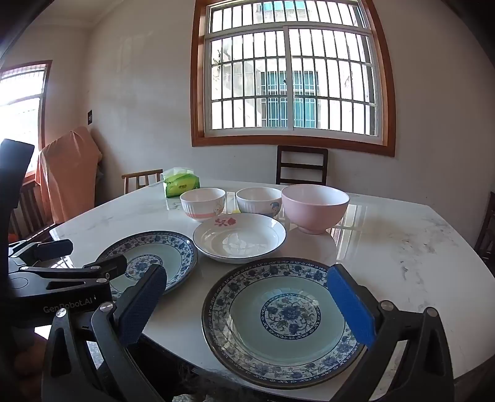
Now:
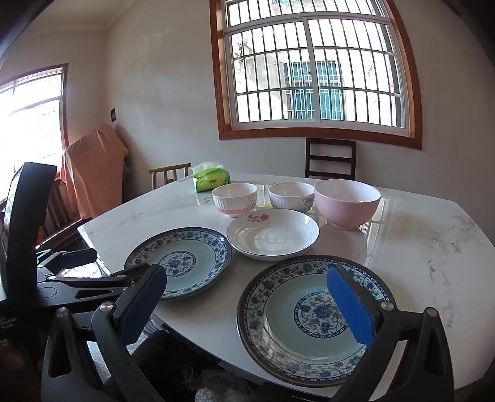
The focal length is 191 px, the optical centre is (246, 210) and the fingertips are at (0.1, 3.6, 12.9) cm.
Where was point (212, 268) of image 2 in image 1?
[178, 270]
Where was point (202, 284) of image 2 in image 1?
[168, 286]
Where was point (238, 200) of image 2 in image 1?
[206, 204]
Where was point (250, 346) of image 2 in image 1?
[216, 348]
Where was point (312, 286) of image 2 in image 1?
[279, 288]
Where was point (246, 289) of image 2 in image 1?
[211, 292]
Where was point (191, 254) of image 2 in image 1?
[158, 257]
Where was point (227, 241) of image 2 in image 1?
[193, 245]
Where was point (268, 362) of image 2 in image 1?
[235, 364]
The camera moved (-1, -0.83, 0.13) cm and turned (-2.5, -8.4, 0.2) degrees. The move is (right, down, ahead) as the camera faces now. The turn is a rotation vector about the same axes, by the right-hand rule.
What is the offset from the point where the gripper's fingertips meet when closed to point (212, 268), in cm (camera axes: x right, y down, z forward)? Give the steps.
Same point in image 1: (178, 270)
Lens distortion: small
Without the rotation = (178, 270) rotated by (2.5, 8.4, -0.2) degrees = (209, 259)
Shift in y = 259 - 268 = -9 px, too small to triangulate
Depth by eye ~ 27.9 cm
Right of the camera ~ -5.3 cm
Down from the camera ~ 8.7 cm
Offset = (right, down, depth) - fingertips = (-5.3, 8.7, 27.9) - (0.1, 3.6, 12.9) = (-5.4, 5.1, 15.0) cm
If I closed now, would that point be between the fingertips? no
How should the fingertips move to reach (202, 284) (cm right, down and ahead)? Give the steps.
Same point in image 1: (168, 286)
Lens distortion: too large to triangulate
Depth by eye ~ 23.2 cm
Right of the camera ~ -5.8 cm
Down from the camera ~ 9.6 cm
Offset = (right, down, depth) - fingertips = (-5.8, 9.6, 23.2) - (0.1, 3.6, 12.9) = (-5.9, 6.0, 10.3) cm
If I closed now, would that point be between the fingertips? no
